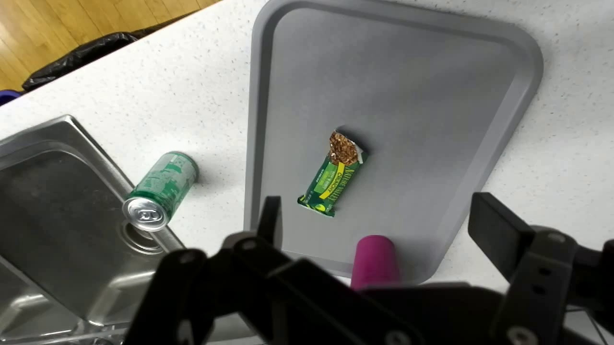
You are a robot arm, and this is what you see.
Of the sachet seen at <331, 179> and the tray seen at <412, 86>, the one in front from the camera's view is the tray.
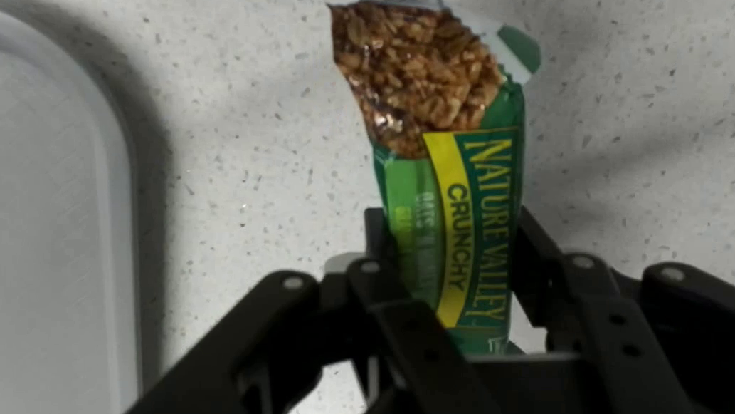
Of point <374, 125> and point <209, 311>, the one in front from the camera's view is point <374, 125>.
